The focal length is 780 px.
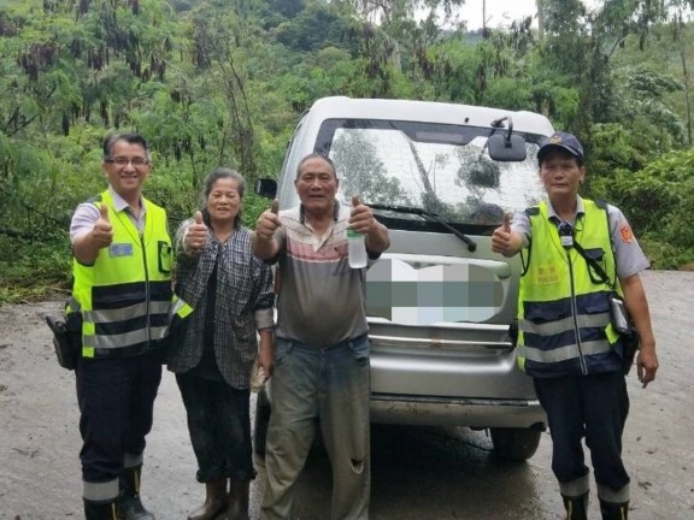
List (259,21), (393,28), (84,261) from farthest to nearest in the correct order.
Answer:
(259,21) → (393,28) → (84,261)

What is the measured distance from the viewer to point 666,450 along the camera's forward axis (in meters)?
5.13

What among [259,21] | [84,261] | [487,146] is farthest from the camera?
[259,21]

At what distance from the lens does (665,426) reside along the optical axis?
5640mm

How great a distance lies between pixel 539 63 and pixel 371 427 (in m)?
14.7

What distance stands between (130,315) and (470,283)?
4.95ft

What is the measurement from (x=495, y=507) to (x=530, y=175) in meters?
1.75

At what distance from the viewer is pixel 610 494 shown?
335 centimetres

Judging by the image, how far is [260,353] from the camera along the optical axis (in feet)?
11.4

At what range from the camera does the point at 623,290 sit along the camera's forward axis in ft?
10.8

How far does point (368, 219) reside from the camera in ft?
10.2

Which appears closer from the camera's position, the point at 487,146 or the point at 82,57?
the point at 487,146

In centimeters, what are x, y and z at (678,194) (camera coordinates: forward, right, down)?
(1526, 646, -128)

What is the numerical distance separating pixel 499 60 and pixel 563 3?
3386mm

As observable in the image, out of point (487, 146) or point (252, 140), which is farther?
point (252, 140)

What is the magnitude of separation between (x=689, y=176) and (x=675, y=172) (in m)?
0.37

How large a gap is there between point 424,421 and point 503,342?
0.52 metres

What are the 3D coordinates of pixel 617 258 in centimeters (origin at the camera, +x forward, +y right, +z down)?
(328, 113, -1)

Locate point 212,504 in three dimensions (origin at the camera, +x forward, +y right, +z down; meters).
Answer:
(3.69, -0.63, 1.16)

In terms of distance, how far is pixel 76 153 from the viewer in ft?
40.6

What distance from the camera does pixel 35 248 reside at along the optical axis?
1057 cm

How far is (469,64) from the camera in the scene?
1510 centimetres

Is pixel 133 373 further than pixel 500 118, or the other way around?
pixel 500 118
